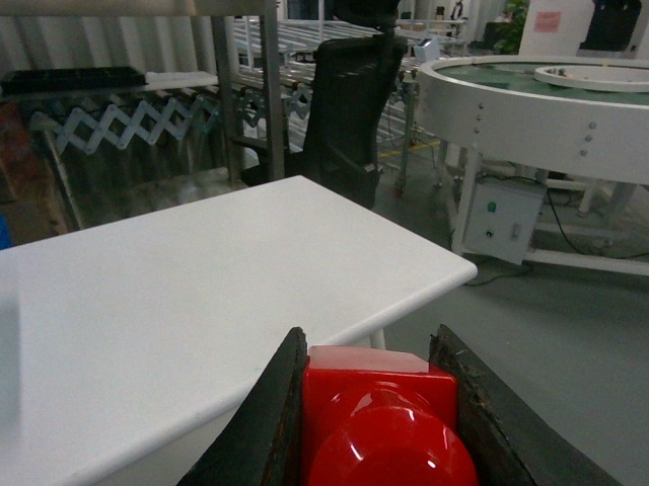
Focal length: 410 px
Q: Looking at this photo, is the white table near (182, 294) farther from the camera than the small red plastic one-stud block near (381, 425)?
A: Yep.
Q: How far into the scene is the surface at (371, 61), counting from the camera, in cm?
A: Approx. 137.2 cm.
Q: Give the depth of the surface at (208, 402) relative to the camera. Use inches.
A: Approx. 15.8 in.
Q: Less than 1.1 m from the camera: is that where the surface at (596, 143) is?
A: Nope.
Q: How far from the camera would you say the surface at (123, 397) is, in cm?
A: Approx. 40.8 cm.
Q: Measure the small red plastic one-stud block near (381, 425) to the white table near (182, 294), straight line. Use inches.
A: Approx. 21.1 in.
